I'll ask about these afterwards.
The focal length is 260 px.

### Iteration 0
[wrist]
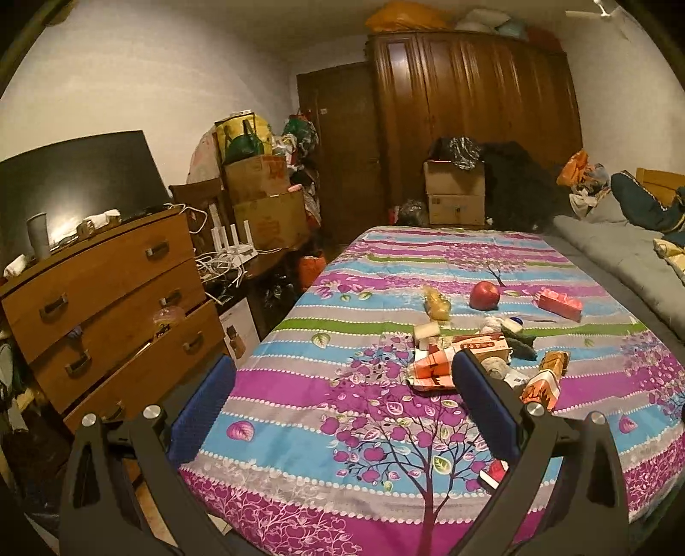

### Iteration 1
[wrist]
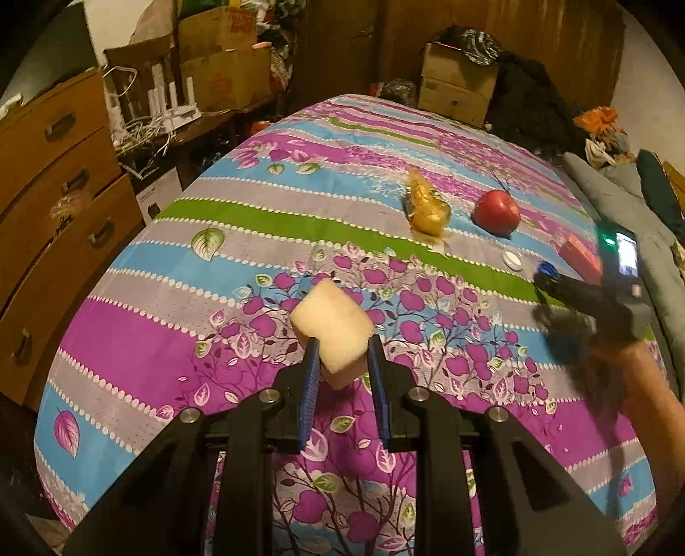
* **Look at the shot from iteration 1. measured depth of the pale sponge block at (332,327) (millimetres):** 120
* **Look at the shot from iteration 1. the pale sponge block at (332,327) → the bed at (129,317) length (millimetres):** 208
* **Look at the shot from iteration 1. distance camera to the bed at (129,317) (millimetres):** 184
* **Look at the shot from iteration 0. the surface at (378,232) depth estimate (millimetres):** 1299
